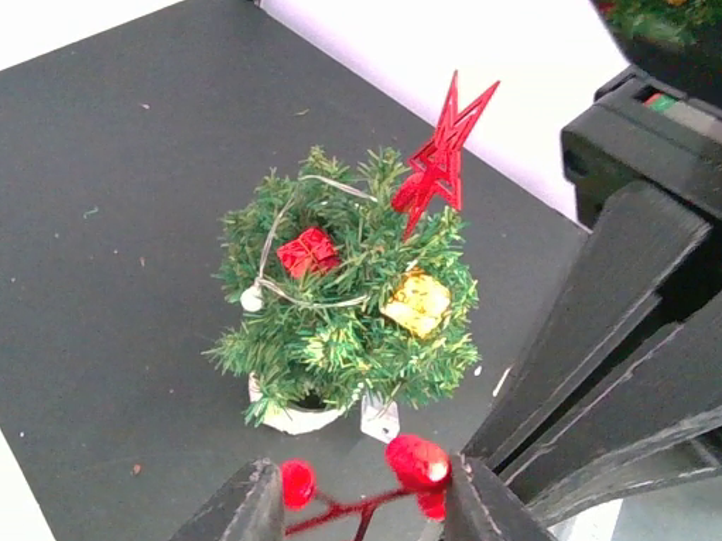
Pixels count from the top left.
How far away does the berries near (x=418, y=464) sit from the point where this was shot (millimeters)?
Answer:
It's roughly 99 mm from the lens.
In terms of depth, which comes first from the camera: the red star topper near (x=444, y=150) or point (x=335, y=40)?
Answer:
The red star topper near (x=444, y=150), it seems.
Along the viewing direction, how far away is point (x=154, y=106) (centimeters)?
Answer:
Around 71.8 cm.
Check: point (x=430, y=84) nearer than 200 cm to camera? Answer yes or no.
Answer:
Yes
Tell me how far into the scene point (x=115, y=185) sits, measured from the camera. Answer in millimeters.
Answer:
About 627 mm.
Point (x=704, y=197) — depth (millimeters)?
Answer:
103 mm or so.
